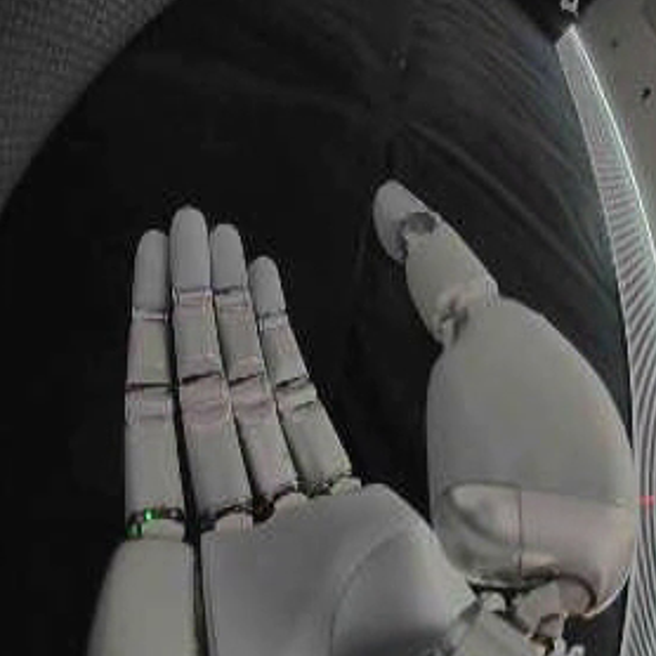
**Tell me if the surface at (473,149) is farther away than the surface at (527,138). (Y/N)**
N

**Depth to the surface at (385,461), please. (Unit: centimetres) Tell me briefly.**
The distance from the camera to the surface at (385,461) is 63.2 cm.

**Need depth of the surface at (357,449) from the camera. (Unit: centimetres) Tell me briefly.**
The z-distance from the camera to the surface at (357,449) is 61.3 cm.

**Depth of the surface at (152,90) from the viewer (centimetres)? Tell me briefly.**
Along the camera's viewing axis, the surface at (152,90) is 59.3 cm out.

**Between the surface at (152,90) and the surface at (527,138), how far is it (centimetres)? Tell me briefly.**
Taking depth into account, the surface at (527,138) and the surface at (152,90) are 154.7 cm apart.

**How much more depth does the surface at (355,182) have than the surface at (93,237) (centimetres)? Tell me briefly.**
The range offset of the surface at (355,182) beyond the surface at (93,237) is 28.0 cm.

